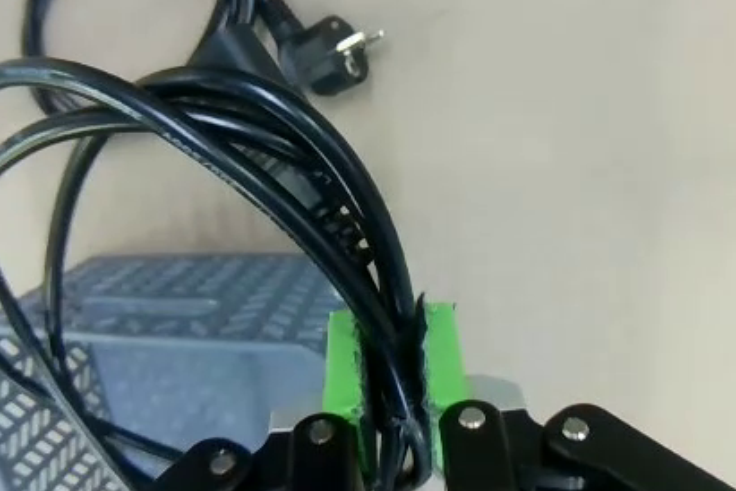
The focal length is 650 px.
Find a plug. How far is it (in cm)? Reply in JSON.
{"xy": [323, 56], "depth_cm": 31.0}
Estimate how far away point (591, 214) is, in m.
0.35
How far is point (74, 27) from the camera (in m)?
0.35
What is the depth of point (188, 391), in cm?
40.7
